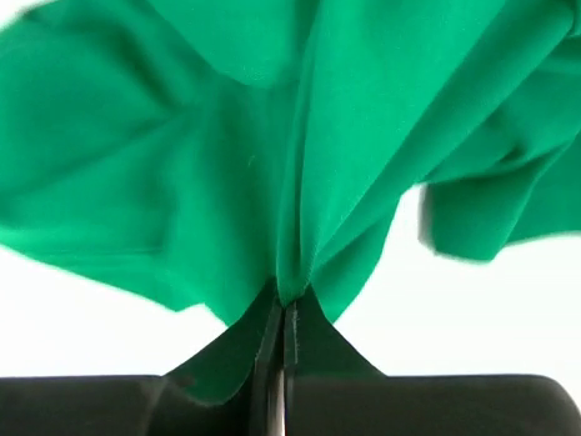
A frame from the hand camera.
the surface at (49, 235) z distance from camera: 18.1 cm
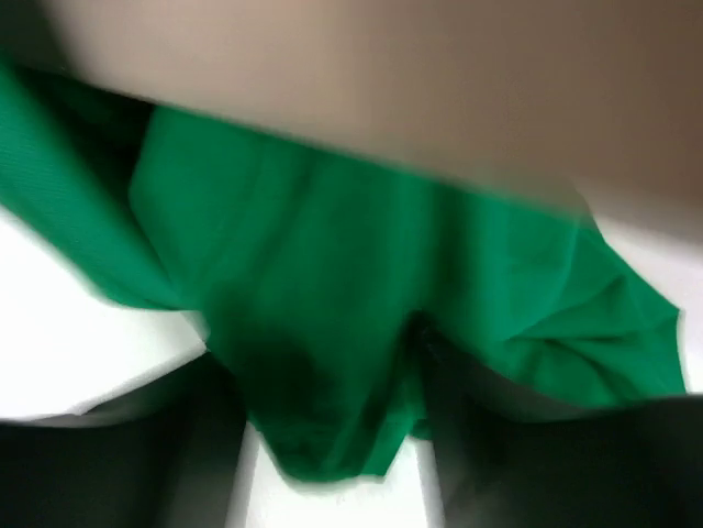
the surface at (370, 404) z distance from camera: 14.3 cm
